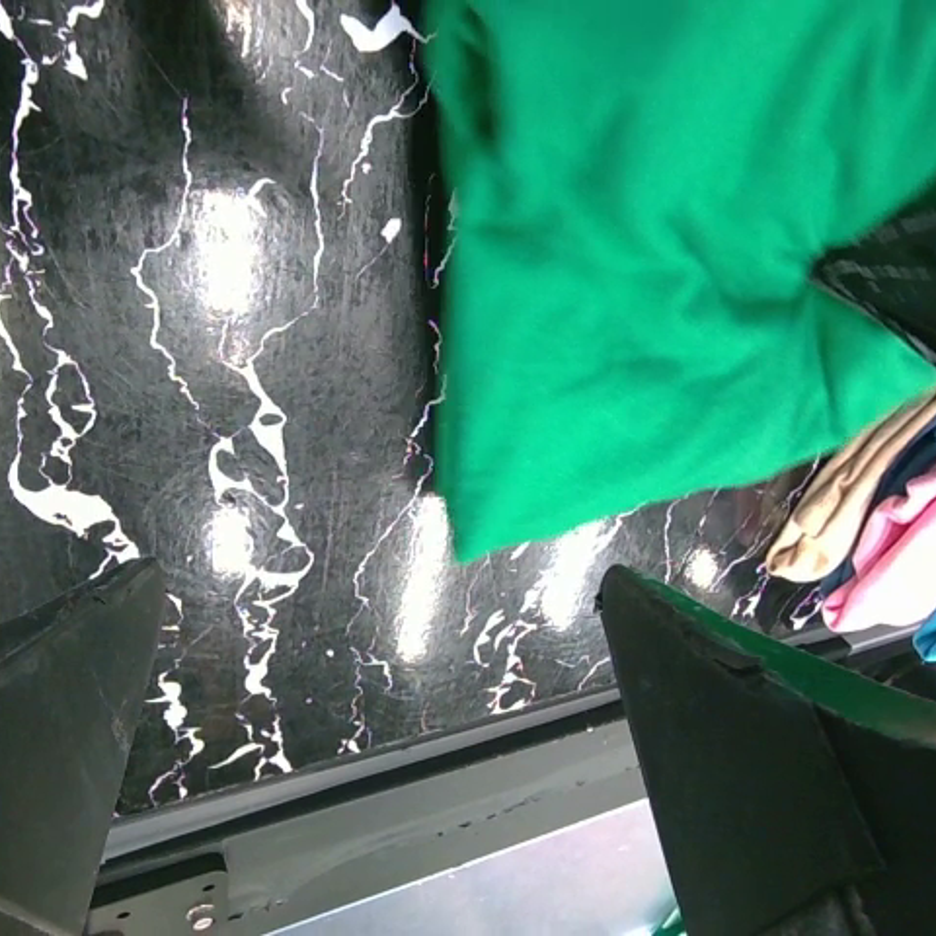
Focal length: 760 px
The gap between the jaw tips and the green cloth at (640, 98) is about 133 millimeters.
